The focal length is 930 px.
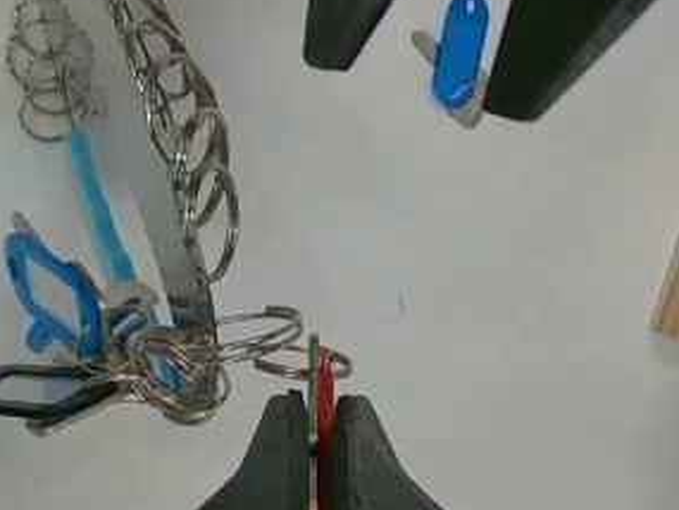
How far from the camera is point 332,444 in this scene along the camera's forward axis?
0.12 metres

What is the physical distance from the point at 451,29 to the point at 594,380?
222 mm

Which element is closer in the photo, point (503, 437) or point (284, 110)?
point (284, 110)

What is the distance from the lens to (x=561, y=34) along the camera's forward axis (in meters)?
0.15

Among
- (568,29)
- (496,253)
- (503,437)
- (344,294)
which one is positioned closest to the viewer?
(568,29)

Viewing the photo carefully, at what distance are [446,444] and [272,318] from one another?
12.8 cm

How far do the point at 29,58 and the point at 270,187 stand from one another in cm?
10.2

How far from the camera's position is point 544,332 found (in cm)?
47.3

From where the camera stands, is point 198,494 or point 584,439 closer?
point 198,494

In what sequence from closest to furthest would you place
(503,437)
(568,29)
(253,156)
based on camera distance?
(568,29) < (253,156) < (503,437)

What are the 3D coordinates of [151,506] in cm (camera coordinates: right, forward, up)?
(-7.5, 36.3, -10.0)

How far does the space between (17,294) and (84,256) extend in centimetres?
2.6

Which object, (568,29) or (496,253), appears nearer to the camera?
(568,29)

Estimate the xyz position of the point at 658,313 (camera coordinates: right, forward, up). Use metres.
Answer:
(0.180, 0.522, -0.033)

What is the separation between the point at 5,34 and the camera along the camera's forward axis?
29.2 cm

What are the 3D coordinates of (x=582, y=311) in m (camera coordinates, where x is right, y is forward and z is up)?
(0.127, 0.486, -0.030)

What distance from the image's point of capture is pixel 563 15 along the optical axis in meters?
0.15

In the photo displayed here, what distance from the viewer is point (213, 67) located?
0.34 metres

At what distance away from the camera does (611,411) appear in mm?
523

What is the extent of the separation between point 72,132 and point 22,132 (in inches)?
0.64

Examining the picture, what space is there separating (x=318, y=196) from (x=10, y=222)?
0.12 metres

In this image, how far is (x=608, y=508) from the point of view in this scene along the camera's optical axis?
21.50 inches

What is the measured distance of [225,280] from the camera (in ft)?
1.17
